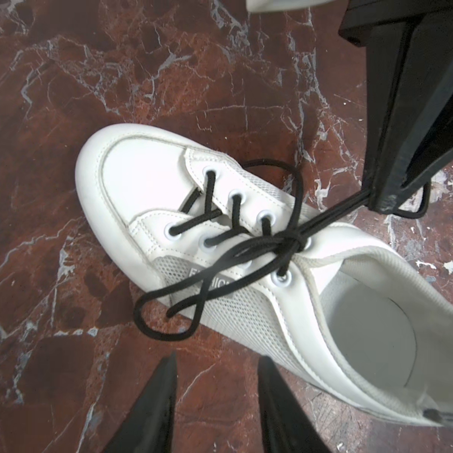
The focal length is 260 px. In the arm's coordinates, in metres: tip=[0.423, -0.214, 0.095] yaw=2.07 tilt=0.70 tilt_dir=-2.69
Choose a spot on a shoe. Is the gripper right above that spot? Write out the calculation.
Shoe: pixel (283, 277)
Going straight down, the gripper lands at: (210, 335)
Offset right in the image ≈ 0.032 m
Offset up in the image ≈ 0.032 m
Image right, in the arm's axes = (cos(yaw), sin(yaw)) = (cos(2.07), sin(2.07)) = (-0.479, 0.878)
Image up, in the arm's axes = (-sin(yaw), cos(yaw)) = (-0.878, -0.479)
Move = offset right × image right + offset up × image up = 0.032 × (-0.479, 0.878) + 0.032 × (-0.878, -0.479) = (-0.043, 0.013) m
New position = tip + move = (0.423, -0.214) + (-0.043, 0.013) = (0.380, -0.201) m
Length of the move = √((-0.043)² + 0.013²) = 0.045 m
Lined up (within 0.02 m)? 0.045 ≥ 0.02, so no
